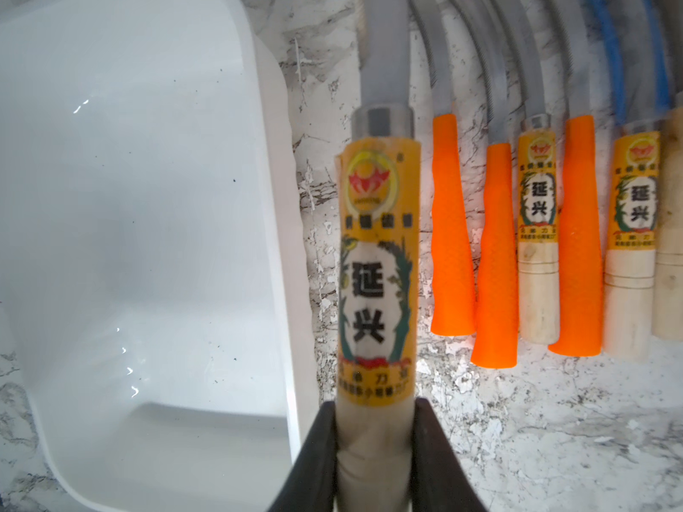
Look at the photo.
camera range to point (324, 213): 0.232 m.
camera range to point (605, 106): 0.167 m.
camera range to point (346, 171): 0.064 m.
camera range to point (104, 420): 0.285 m.
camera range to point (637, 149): 0.150 m.
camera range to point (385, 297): 0.062 m.
